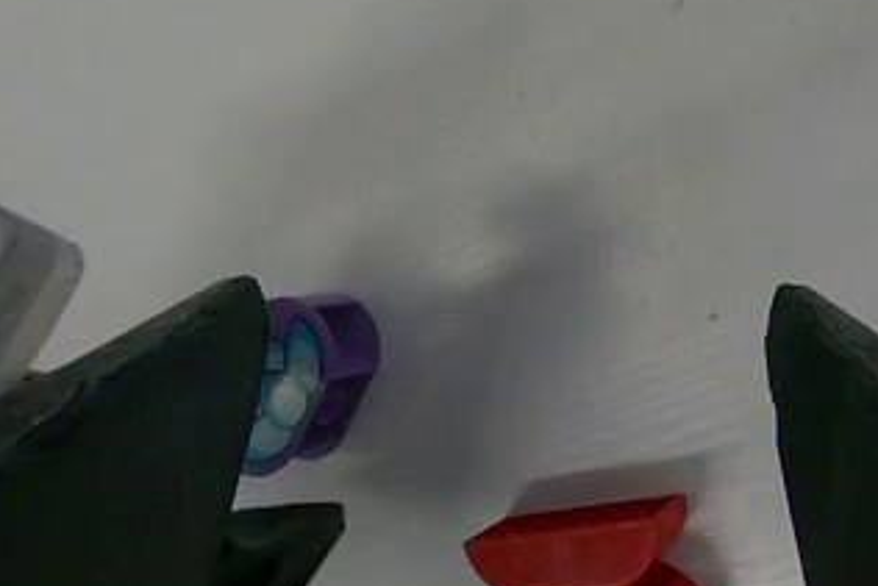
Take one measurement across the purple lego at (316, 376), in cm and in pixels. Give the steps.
Physical size ≈ 5.5 cm
Endpoints: (305, 456), (329, 294)
Size in pixels = √((329 − 305)² + (456 − 294)²) = 164 px
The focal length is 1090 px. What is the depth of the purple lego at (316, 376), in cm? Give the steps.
Depth = focal length × physical size / size in pixels = 1090 × 5.5 / 164 = 36.6 cm
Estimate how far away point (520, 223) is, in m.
0.366
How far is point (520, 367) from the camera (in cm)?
36.3
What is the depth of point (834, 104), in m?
0.330
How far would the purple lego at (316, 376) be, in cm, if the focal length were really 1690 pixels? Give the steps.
Depth = focal length × physical size / size in pixels = 1690 × 5.5 / 164 = 56.7 cm
